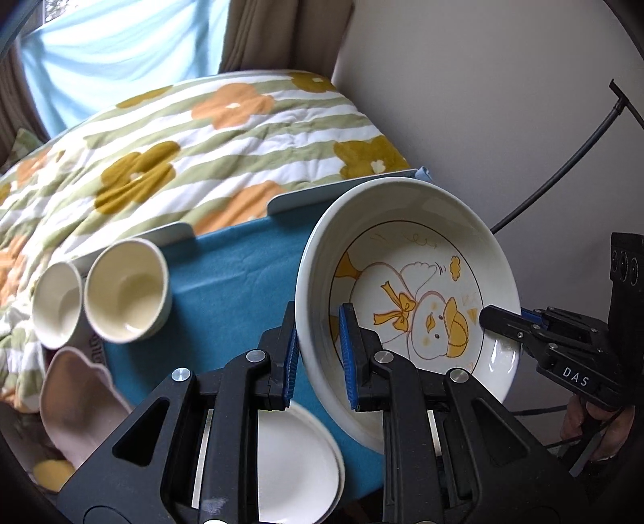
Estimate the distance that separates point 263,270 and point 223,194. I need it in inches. They're about 13.1 inches apart.
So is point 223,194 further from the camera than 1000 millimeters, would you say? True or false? false
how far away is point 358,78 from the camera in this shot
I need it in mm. About 963 millimeters from the camera.
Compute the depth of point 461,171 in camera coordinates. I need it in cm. 70.0 centimeters from the camera.
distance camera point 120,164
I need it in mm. It's roughly 509 millimeters from the lens.
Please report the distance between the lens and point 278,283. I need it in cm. About 28.9 centimeters.
